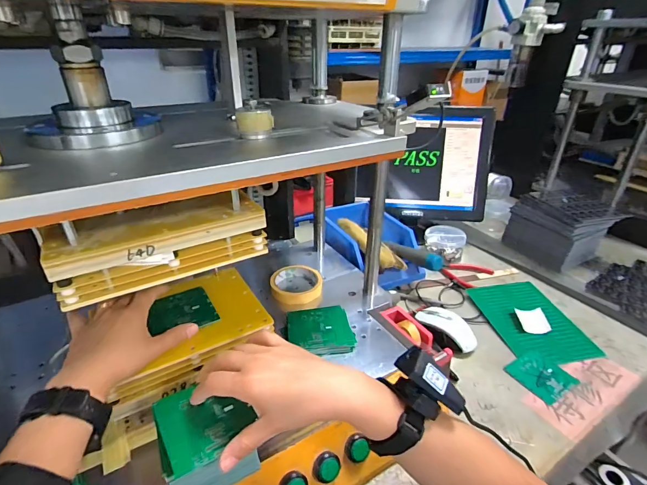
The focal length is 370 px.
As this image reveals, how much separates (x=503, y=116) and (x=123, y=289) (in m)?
1.366

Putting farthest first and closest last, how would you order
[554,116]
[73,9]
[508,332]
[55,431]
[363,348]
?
[554,116] → [508,332] → [363,348] → [73,9] → [55,431]

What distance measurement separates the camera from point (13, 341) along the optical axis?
55.1cm

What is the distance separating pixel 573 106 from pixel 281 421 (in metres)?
1.133

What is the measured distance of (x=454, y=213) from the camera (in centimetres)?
92.6

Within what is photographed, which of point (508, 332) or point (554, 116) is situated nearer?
point (508, 332)

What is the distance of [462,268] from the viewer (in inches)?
34.01

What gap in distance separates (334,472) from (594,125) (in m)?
1.822

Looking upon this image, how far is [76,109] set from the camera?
0.390m

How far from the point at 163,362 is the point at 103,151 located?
24.1 centimetres

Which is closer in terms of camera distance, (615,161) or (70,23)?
(70,23)

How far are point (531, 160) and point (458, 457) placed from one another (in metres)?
1.103

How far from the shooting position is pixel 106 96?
0.405 metres

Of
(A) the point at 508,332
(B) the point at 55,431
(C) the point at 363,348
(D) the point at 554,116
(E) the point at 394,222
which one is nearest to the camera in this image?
(B) the point at 55,431

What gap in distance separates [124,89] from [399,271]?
5.570 feet

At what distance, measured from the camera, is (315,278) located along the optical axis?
0.677m

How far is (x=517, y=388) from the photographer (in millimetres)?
580

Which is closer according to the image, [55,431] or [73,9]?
[55,431]

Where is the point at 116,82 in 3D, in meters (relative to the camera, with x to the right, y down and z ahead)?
(-0.971, -0.751, 1.717)

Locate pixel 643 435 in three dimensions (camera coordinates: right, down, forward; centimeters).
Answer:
(108.5, 65.4, 124.0)

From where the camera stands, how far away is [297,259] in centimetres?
80.1

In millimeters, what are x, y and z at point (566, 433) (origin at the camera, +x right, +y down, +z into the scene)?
(338, 266, 508)

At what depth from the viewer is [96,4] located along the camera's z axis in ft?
1.254
